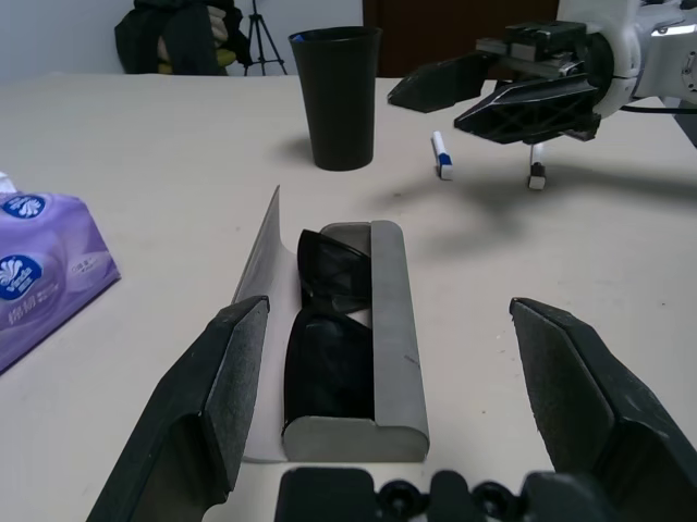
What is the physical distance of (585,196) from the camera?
337 mm

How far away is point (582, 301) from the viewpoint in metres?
0.239

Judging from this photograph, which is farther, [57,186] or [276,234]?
[57,186]

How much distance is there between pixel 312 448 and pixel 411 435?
41mm

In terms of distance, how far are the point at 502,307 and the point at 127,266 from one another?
253 millimetres

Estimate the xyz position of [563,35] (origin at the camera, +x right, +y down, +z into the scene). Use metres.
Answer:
(0.123, -0.132, 0.241)

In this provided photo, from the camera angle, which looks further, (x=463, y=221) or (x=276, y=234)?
(x=463, y=221)

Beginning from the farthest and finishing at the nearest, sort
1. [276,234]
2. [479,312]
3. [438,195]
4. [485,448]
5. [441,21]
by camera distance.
[441,21]
[438,195]
[276,234]
[479,312]
[485,448]

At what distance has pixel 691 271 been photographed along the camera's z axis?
0.252m

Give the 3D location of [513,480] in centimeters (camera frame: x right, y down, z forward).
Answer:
(6.3, 8.3, 16.2)

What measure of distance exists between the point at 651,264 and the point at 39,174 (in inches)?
22.46

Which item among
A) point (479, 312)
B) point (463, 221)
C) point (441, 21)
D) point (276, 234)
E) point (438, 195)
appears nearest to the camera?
point (479, 312)

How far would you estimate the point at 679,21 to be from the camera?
0.260 m

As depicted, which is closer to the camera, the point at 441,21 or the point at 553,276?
the point at 553,276

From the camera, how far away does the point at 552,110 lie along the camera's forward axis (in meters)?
0.221

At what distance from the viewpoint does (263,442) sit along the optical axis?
0.178m

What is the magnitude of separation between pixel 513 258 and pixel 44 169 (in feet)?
1.651

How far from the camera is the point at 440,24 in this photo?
181.0 cm

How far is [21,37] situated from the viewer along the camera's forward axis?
51.66 inches

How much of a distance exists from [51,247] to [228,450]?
0.218 m

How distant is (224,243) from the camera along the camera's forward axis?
320mm

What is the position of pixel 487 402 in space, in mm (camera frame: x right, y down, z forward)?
(62, 62, 190)

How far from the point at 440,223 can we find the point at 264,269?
0.472 ft
